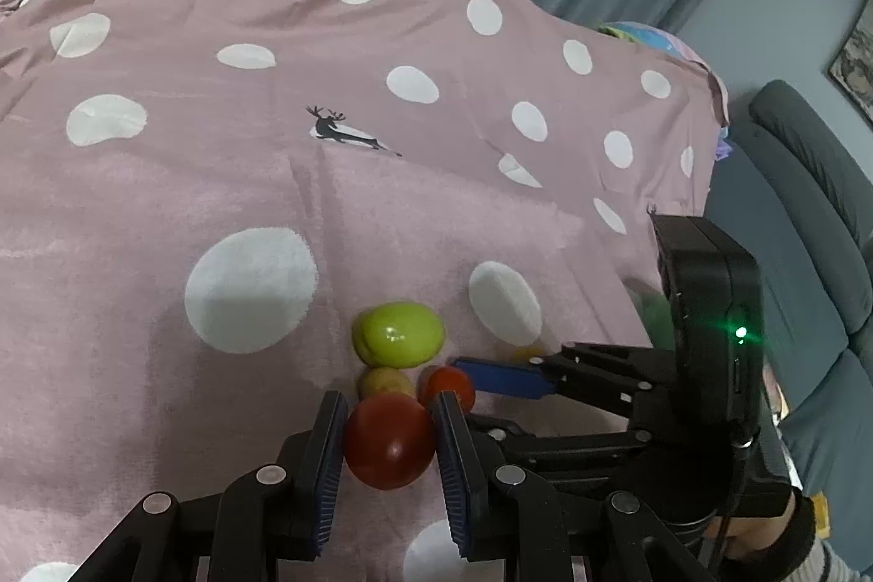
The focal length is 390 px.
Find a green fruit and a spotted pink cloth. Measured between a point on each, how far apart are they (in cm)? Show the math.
Green fruit: at (400, 333), depth: about 18.2 cm
Spotted pink cloth: at (254, 121), depth: about 27.4 cm
Offset across the image: about 19.8 cm
Depth offset = 27.4 - 18.2 = 9.2 cm
Total distance = sqrt(offset across the image^2 + depth offset^2) = sqrt(19.8^2 + 9.2^2) = 21.8 cm
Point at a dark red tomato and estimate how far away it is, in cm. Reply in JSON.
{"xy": [389, 441], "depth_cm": 10.3}
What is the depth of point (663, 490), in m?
0.090
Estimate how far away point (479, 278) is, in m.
0.276
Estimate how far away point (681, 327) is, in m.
0.088
